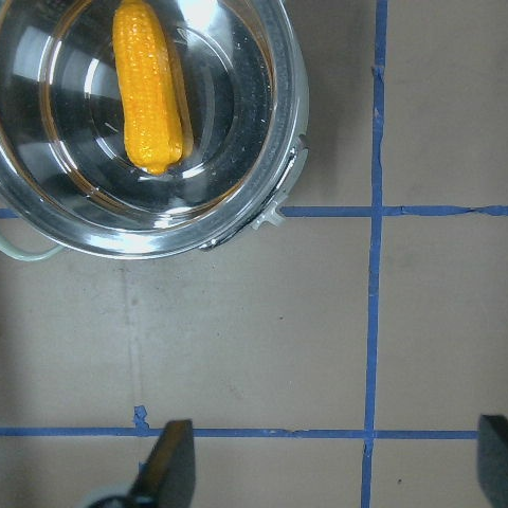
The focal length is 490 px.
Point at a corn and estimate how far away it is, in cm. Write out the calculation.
Location: (153, 138)
Edges: (120, 89), (173, 83)
Size in pixels = sqrt((173 - 120)^2 + (89 - 83)^2) = 53 px
Real size ≈ 4.2 cm
Distance = focal length * real size / size in pixels = 490 * 4.2 / 53 = 38.8 cm
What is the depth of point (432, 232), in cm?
47.6
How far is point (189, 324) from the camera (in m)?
0.502
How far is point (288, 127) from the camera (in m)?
0.344
